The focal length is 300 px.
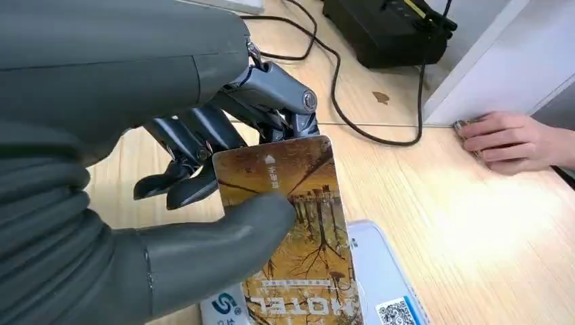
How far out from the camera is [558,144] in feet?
1.212

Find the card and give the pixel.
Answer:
[299, 231]

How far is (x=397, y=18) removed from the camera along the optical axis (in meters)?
0.482

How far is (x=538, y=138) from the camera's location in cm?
35.6

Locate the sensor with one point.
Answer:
[380,285]

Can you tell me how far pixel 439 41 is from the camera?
475 mm
